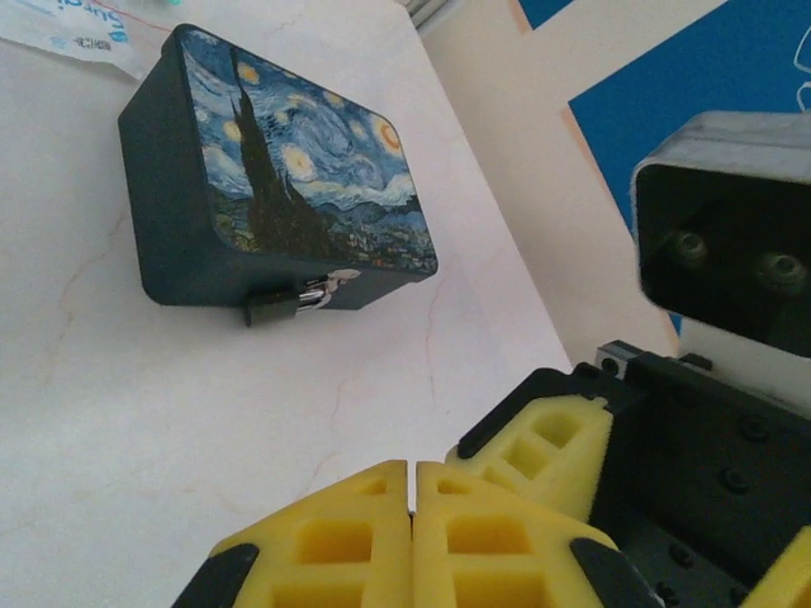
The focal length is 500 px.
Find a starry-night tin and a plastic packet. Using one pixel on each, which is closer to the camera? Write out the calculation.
Starry-night tin: pixel (271, 186), depth ≈ 25.2 cm
Plastic packet: pixel (83, 31), depth ≈ 27.9 cm
Depths: 25.2 < 27.9
Closer to the camera: starry-night tin
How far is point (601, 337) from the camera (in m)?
0.701
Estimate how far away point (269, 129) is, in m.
0.266
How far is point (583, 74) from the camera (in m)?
0.657
